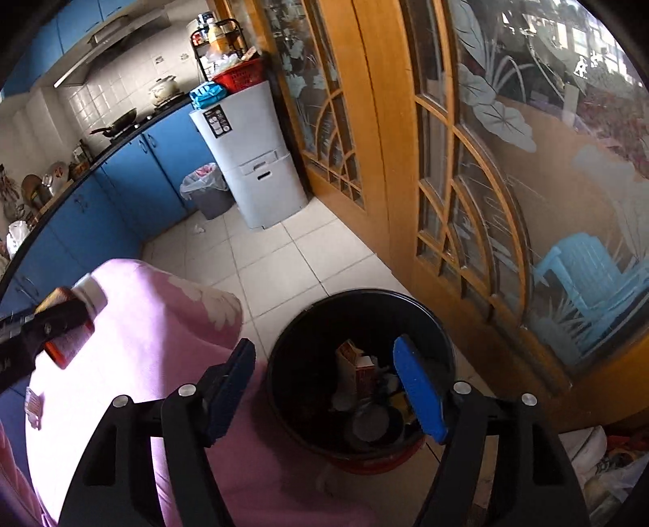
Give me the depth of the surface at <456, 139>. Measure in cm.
32.4 centimeters
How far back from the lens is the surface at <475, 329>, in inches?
20.8 inches
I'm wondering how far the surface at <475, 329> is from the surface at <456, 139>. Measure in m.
0.443 meters
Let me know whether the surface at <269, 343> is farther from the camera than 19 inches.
Yep
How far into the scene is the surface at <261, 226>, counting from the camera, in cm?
124.2 centimeters
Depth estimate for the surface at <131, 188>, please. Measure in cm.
121.1 centimeters
